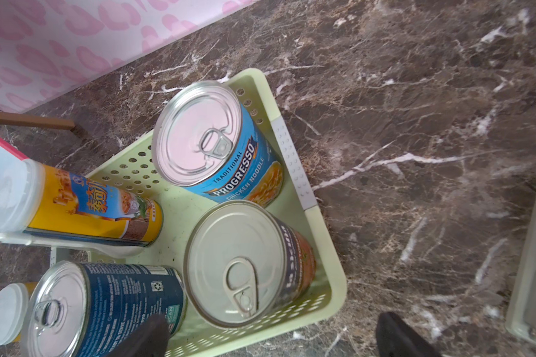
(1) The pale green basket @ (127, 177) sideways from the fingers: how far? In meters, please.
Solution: Left by 0.185 meters
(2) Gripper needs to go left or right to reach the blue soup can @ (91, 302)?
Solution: Left
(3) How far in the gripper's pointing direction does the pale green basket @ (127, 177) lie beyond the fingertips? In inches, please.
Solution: 8.1 inches
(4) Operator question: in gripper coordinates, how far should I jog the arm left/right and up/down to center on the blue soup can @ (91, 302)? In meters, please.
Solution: Left by 0.144 meters, then down by 0.063 meters
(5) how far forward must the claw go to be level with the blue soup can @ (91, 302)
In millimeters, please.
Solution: 64 millimeters
